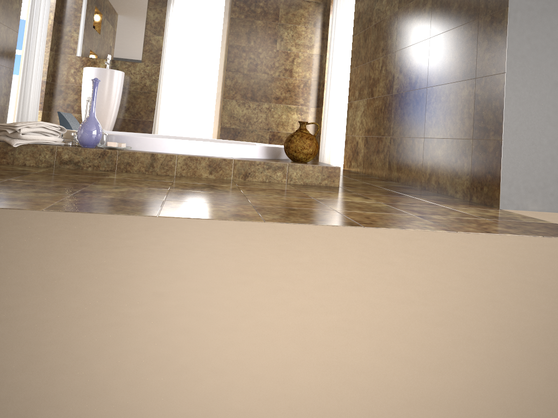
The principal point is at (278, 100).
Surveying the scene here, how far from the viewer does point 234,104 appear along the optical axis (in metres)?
6.05

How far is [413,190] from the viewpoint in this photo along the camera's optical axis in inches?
122

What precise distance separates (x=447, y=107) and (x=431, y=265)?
2082mm

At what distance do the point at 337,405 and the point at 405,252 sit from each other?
800mm

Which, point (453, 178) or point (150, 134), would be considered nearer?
point (453, 178)

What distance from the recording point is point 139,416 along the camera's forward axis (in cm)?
44

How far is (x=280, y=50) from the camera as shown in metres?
6.20

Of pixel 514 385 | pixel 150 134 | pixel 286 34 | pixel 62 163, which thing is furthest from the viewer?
pixel 286 34

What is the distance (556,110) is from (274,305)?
2.33 meters

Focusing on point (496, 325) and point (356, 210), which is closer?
point (496, 325)

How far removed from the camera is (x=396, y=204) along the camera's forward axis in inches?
88.0

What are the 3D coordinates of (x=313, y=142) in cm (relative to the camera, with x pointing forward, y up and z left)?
(304, -27, -22)

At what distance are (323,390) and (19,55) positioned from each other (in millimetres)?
5815

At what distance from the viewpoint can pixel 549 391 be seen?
0.55 m

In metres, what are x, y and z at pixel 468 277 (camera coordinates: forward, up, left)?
(1.03, -0.39, -0.41)

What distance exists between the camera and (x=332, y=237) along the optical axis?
4.45 feet

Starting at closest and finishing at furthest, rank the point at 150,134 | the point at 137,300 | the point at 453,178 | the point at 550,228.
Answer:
the point at 137,300, the point at 550,228, the point at 453,178, the point at 150,134

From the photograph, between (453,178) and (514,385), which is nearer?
(514,385)

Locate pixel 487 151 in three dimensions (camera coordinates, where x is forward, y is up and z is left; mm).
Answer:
(2572, -278, -1141)

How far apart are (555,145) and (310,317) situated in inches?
90.1

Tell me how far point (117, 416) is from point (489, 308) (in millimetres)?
664

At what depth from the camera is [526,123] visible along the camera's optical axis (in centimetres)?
249

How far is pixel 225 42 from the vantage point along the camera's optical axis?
244 inches
